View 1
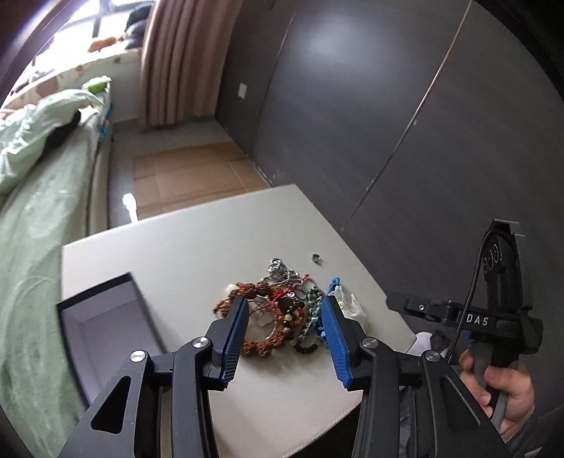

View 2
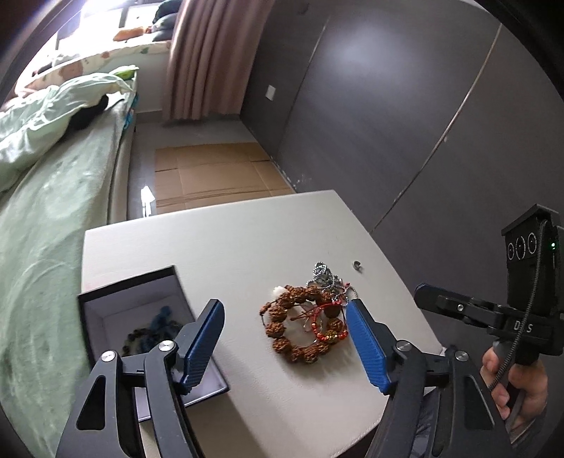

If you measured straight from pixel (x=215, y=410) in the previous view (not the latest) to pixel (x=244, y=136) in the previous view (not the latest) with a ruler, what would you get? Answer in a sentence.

The real-world distance between pixel (x=215, y=410) in the previous view (not the latest) and pixel (x=244, y=136) in the previous view (not the latest) is approximately 1310 mm.

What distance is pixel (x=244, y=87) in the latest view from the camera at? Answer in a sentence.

The camera sees pixel (x=244, y=87) in the latest view at a depth of 1231 mm.

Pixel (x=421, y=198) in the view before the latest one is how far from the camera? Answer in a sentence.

The photo places pixel (x=421, y=198) in the view before the latest one at a depth of 507 mm.

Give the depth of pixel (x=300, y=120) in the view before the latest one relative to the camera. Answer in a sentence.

The distance between the lens and pixel (x=300, y=120) in the view before the latest one is 783 mm.

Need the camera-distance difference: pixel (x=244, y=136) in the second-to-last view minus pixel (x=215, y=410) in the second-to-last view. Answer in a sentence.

The difference in camera distance, pixel (x=244, y=136) in the second-to-last view minus pixel (x=215, y=410) in the second-to-last view, is 1010 mm.

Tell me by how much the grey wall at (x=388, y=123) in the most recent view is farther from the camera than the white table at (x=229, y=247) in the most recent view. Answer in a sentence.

The extra depth of the grey wall at (x=388, y=123) in the most recent view over the white table at (x=229, y=247) in the most recent view is 303 mm.

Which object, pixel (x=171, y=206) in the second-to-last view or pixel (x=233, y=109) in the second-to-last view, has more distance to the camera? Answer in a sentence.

Of pixel (x=171, y=206) in the second-to-last view and pixel (x=233, y=109) in the second-to-last view, the one sitting further away is pixel (x=233, y=109) in the second-to-last view.

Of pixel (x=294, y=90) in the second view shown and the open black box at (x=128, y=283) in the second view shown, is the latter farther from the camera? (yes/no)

no

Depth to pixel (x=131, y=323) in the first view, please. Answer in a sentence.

The distance from the camera to pixel (x=131, y=323) in the first view is 183 mm.

